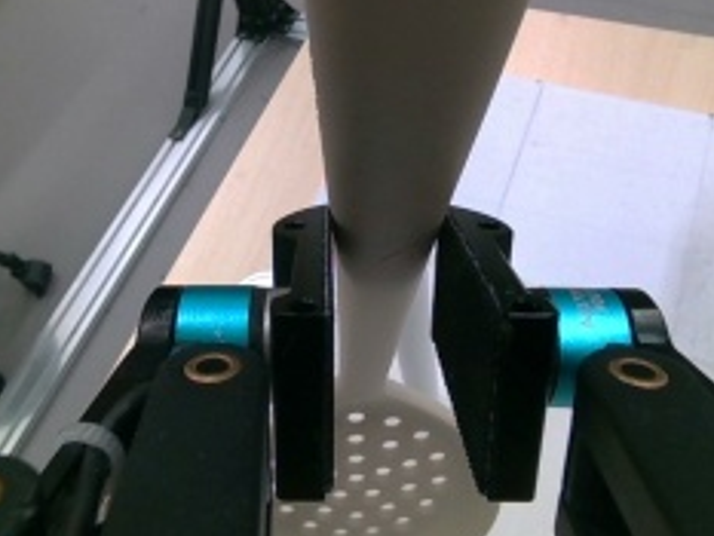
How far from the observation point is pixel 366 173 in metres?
0.08

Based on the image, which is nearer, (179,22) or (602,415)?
(602,415)

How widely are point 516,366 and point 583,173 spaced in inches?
17.11

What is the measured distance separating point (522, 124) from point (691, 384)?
466 millimetres

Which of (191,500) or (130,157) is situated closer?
(191,500)

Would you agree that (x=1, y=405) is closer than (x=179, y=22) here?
Yes

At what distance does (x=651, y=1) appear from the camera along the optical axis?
1443 millimetres

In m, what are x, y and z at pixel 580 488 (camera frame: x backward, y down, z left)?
(-0.076, 0.024, -0.024)

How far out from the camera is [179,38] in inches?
60.58

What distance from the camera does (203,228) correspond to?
0.52m

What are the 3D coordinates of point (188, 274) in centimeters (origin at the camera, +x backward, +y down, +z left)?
(-49.7, 0.4, 12.7)

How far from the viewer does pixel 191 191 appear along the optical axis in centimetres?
133.1

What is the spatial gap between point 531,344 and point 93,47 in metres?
1.71

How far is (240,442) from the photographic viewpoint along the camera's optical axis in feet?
0.19

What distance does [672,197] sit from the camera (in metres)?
0.47

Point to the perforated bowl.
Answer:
(393, 497)

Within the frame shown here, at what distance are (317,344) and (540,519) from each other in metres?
0.33

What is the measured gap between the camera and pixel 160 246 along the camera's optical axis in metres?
1.27
